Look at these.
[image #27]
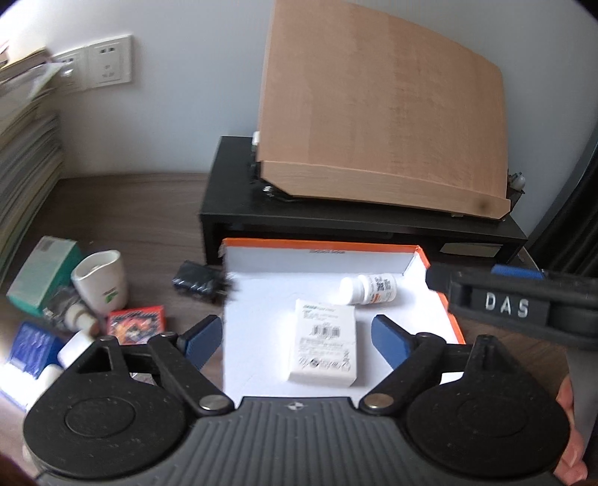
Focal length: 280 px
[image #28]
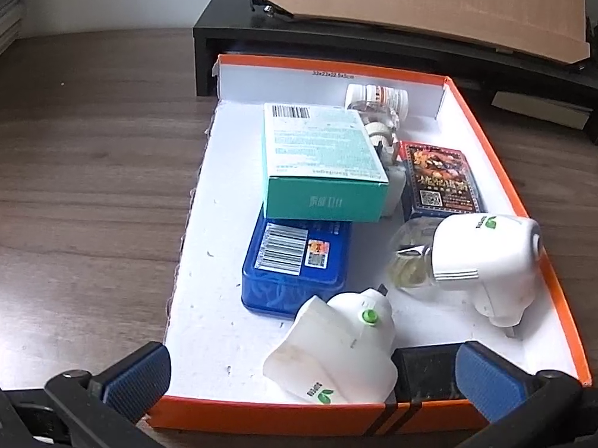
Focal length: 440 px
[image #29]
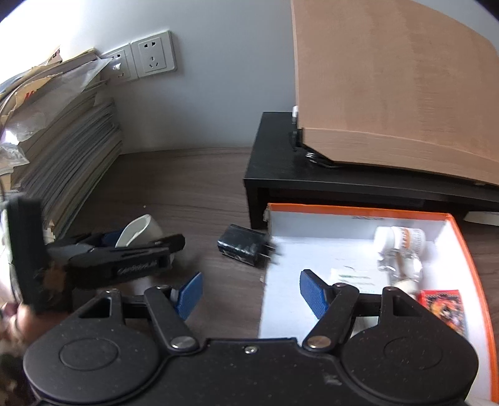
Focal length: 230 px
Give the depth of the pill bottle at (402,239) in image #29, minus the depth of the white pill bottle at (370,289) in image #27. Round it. -7 cm
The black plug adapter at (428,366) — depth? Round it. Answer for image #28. 21 cm
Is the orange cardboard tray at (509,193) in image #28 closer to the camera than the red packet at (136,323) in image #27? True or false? false
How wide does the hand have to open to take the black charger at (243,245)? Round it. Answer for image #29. 4 cm
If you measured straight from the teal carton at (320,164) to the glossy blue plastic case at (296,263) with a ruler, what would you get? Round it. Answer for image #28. 6 cm
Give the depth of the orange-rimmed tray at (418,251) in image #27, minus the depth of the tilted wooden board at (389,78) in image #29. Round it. 11 cm
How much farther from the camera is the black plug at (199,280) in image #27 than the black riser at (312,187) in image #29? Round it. 5 cm
